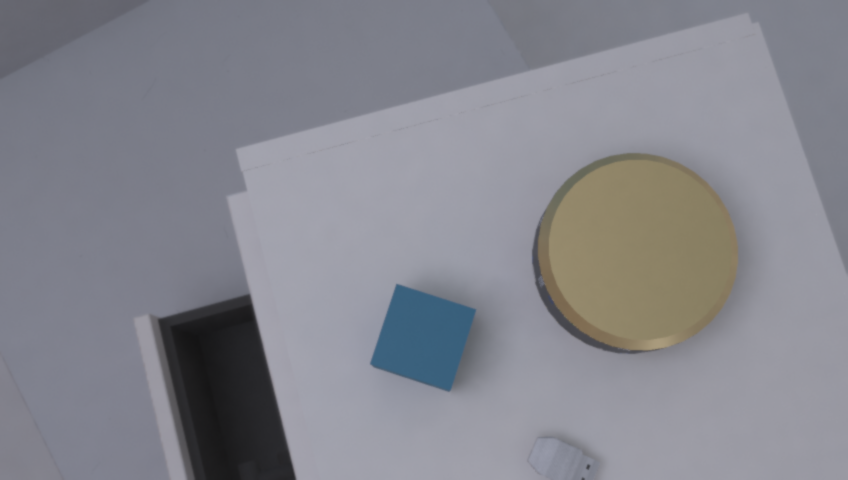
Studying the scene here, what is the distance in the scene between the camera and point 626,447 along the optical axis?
17.46 inches

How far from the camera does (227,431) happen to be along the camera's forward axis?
84.2cm

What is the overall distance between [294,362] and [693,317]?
0.573 feet

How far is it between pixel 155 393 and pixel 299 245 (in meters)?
0.323

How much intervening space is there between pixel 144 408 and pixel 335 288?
46.7cm

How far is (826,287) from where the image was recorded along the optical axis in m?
0.455

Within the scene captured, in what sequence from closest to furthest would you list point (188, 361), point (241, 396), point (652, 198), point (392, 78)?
point (652, 198)
point (188, 361)
point (241, 396)
point (392, 78)

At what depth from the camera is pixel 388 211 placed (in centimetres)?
46.2

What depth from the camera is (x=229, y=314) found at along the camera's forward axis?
78.5 cm

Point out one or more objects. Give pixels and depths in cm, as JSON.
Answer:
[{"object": "cube", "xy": [423, 337], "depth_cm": 41.7}]

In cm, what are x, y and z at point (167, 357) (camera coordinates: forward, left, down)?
(75.7, 19.3, 8.8)

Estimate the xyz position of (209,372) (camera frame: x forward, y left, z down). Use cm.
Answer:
(85.1, 18.2, 11.2)

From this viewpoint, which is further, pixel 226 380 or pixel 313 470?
pixel 226 380

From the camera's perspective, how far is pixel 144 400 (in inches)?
33.89

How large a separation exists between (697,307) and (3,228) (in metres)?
0.674

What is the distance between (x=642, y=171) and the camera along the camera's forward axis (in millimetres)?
429

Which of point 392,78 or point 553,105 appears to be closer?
point 553,105

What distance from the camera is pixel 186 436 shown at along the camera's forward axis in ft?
2.450
